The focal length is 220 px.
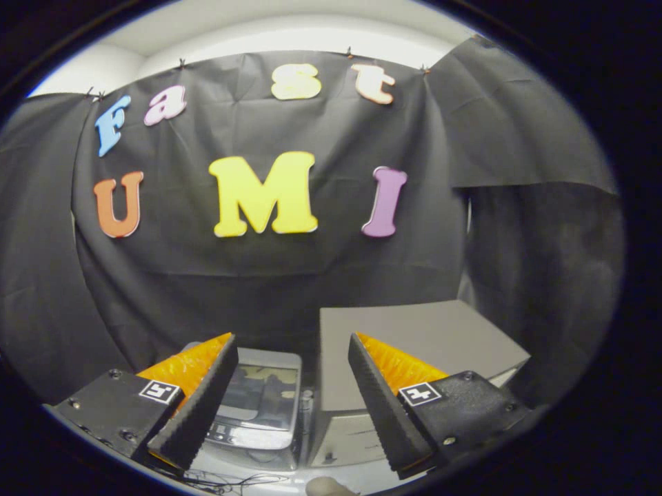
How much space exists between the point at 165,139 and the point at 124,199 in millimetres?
264

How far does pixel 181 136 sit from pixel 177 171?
0.430ft

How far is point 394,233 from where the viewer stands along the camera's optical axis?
0.657 m

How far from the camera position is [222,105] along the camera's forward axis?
456 mm

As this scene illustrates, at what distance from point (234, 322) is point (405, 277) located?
57.5 centimetres

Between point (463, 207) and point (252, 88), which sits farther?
point (463, 207)

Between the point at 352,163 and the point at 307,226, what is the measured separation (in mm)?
237

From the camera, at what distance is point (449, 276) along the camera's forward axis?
2.177ft

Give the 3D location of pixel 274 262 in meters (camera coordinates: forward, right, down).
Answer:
(0.605, -0.156, 0.047)

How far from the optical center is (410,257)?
2.231 feet

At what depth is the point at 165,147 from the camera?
1.489 ft

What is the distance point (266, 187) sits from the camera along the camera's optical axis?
54.3cm

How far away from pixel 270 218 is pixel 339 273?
0.269m

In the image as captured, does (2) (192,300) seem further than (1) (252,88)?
Yes

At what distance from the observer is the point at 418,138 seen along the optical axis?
58.4 centimetres

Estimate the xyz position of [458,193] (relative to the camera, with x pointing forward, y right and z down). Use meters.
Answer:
(0.628, 0.432, -0.203)

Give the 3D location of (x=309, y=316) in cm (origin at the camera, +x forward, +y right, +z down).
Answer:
(67.0, -6.2, 24.8)

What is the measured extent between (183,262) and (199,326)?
26.4 cm

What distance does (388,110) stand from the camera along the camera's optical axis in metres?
0.543

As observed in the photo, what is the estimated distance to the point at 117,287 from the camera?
503 mm
